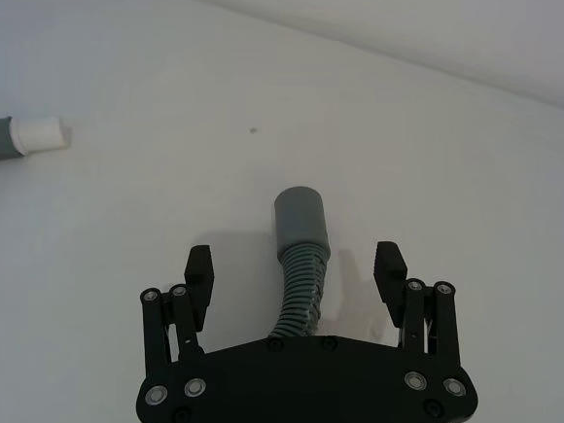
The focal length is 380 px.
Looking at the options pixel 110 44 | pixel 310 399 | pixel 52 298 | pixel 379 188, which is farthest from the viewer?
pixel 110 44

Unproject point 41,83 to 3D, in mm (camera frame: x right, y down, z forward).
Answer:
(-169, -90, 264)

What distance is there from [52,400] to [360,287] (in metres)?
0.142

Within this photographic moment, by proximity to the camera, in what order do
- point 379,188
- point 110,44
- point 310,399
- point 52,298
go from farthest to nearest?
point 110,44, point 379,188, point 52,298, point 310,399

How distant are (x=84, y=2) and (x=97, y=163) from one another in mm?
196

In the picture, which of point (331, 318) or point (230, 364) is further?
point (331, 318)

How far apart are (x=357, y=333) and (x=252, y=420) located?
0.308ft

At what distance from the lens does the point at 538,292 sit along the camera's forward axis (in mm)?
193

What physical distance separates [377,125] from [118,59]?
0.198 metres

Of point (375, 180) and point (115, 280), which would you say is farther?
point (375, 180)

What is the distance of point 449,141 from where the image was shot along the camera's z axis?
0.834 feet

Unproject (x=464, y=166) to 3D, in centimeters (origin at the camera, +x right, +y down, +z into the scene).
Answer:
(11.5, -2.8, 24.2)

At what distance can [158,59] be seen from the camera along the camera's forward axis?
0.943ft

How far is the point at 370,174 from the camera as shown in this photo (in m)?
0.233

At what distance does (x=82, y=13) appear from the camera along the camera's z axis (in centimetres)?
31.9

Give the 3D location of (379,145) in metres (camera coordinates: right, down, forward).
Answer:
(0.063, -0.043, 0.248)

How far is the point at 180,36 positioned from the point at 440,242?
25.2cm

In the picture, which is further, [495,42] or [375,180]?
[495,42]

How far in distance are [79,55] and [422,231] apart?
0.899 feet

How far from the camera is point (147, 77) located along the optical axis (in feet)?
0.903

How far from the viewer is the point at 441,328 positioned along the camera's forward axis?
0.137 m

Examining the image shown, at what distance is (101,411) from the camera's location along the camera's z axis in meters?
0.151

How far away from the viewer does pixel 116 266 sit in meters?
0.188
